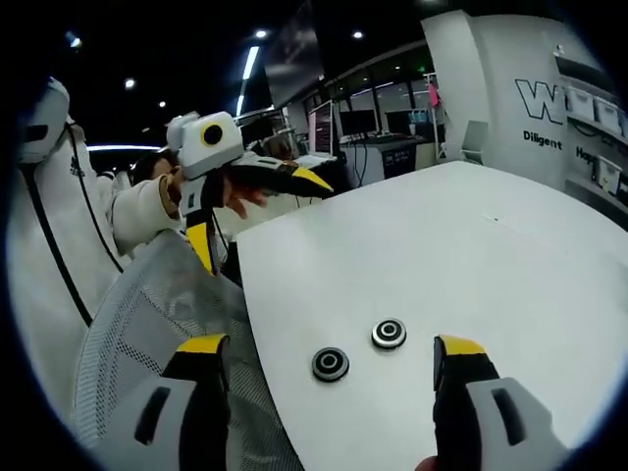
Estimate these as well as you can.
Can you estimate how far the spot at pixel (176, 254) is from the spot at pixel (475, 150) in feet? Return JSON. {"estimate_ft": 8.0}
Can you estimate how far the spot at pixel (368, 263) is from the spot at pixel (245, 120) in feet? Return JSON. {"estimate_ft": 19.5}
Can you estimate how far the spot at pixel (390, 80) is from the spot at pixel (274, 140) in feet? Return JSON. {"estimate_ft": 8.7}
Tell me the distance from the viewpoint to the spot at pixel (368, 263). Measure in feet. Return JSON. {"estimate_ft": 1.2}
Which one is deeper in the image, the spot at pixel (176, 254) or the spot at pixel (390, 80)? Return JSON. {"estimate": "spot at pixel (390, 80)"}
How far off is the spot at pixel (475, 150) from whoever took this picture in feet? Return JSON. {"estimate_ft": 5.2}
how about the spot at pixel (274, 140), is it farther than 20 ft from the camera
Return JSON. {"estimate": false}
